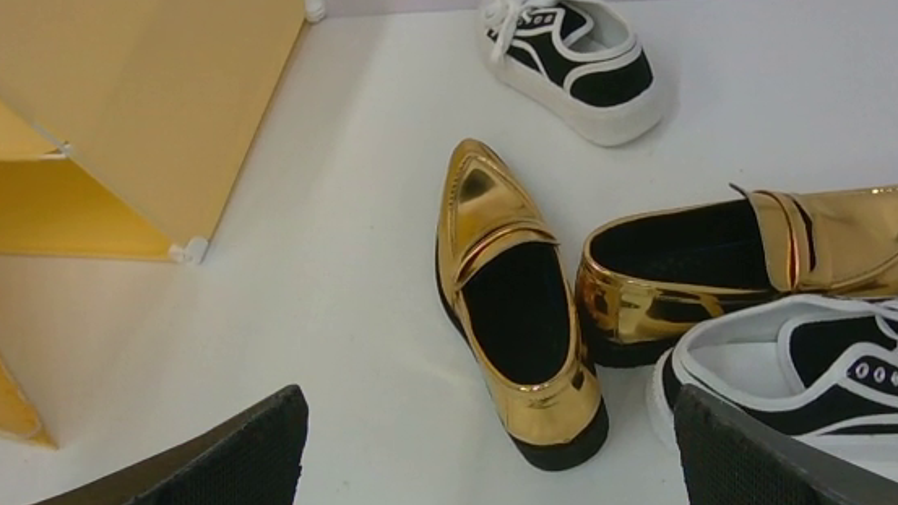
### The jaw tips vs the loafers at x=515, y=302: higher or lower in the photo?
Lower

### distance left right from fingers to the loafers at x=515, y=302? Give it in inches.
Right by 0.6 inches

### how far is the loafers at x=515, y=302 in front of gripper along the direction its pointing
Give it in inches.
7.6 inches

